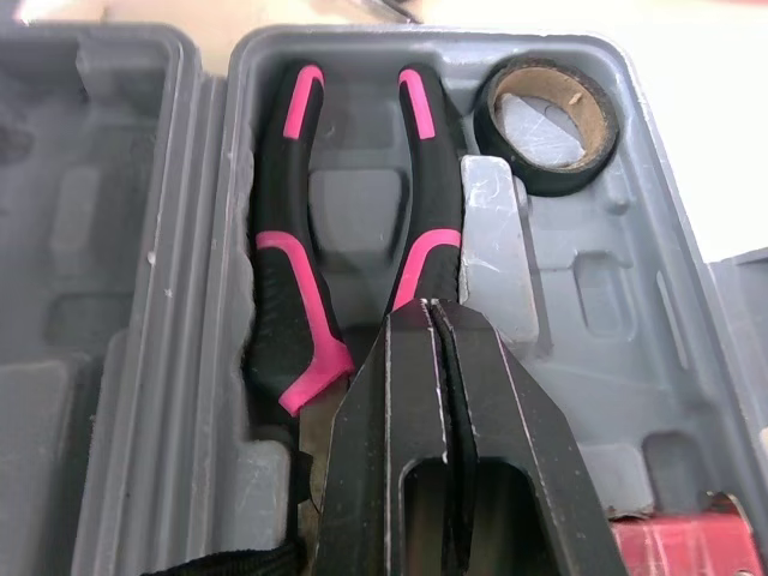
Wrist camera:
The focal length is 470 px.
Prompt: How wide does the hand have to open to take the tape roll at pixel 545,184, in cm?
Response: That'd be about 4.1 cm.

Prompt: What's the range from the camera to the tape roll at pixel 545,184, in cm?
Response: Roughly 13.1 cm.

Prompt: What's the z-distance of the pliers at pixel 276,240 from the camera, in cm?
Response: Its depth is about 11.1 cm.

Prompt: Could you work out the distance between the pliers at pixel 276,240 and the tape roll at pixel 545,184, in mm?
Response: Around 75 mm, point to point.

